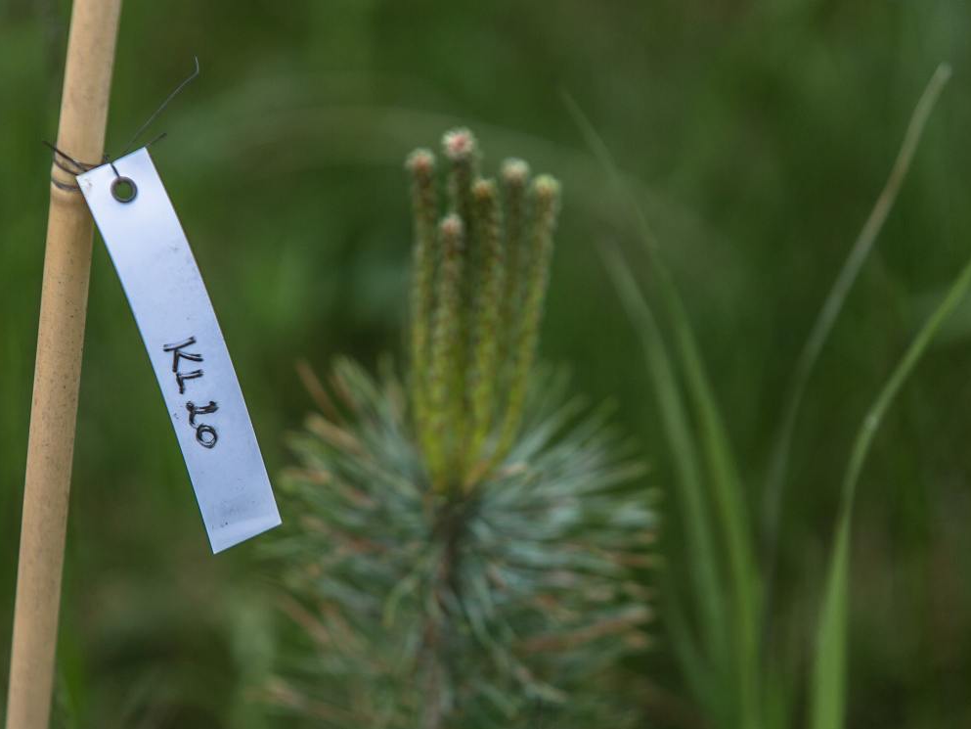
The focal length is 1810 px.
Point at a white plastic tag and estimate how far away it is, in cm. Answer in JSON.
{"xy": [182, 347], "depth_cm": 43.4}
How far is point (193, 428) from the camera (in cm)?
43.7
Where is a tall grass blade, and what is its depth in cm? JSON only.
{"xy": [724, 504], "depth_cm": 50.5}
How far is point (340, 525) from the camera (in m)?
0.577
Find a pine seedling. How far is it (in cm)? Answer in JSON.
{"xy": [464, 547], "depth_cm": 54.5}
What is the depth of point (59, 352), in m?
0.438
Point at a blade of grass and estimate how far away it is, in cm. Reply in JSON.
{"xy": [838, 304], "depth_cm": 52.6}
